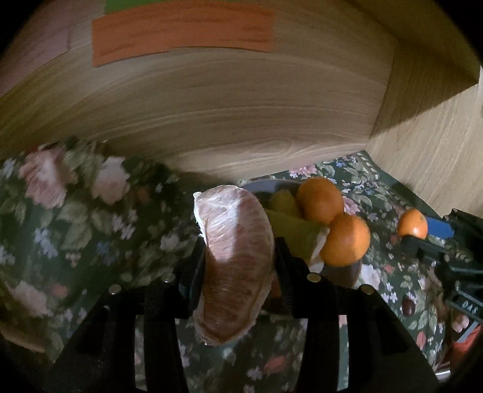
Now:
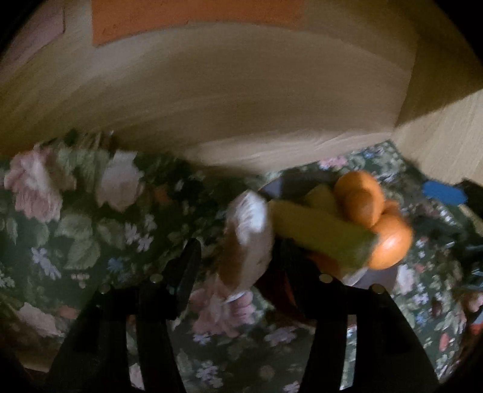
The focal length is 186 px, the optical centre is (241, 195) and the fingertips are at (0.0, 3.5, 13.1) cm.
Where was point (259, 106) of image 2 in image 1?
[234, 120]
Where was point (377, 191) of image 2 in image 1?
[334, 194]
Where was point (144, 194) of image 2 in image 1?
[129, 192]
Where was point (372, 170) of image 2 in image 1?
[342, 178]
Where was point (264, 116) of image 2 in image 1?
[237, 129]
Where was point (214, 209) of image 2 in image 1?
[189, 211]
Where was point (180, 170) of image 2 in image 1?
[159, 174]
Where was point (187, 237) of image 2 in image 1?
[164, 232]
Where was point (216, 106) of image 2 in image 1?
[194, 121]
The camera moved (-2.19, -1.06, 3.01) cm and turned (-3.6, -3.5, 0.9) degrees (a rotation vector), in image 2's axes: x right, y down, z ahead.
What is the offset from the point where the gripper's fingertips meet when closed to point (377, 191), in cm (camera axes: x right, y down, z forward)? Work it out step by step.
Same point in image 1: (334, 194)
Lens distortion: too large to triangulate
Depth by eye ≈ 14.7 cm
Right of the camera ≈ 13.3 cm
Down from the camera ≈ -0.4 cm
From the fingertips = (right, down, depth) - fingertips = (13.3, -0.4, 14.7) - (0.0, 3.5, 13.1) = (13.3, -3.9, 1.6) cm
Between the fingers? no
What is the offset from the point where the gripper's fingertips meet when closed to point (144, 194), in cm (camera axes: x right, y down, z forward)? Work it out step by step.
Same point in image 1: (129, 192)
Lens distortion: large, but it mostly cancels out here
Without the rotation = (129, 192) rotated by (3.6, 3.5, -0.9) degrees = (144, 182)
Disparity in y = 182 - 194 = -12 px
Pixels from centre = 182 - 195 = -13 px
Depth = (focal length · move down - pixels from centre · move ahead) / disparity = (186 · (-1.06) - (-13) · 3.01) / (-12) = (-197.16 - (-39.13)) / (-12) = -158.03 / (-12) = 13.2 cm
Right of the camera ≈ -7.7 cm
Down from the camera ≈ -0.1 cm
From the fingertips = (right, down, depth) - fingertips = (-7.7, -0.1, 13.2) - (0.0, 3.5, 13.1) = (-7.7, -3.6, 0.1) cm
Between the fingers? no
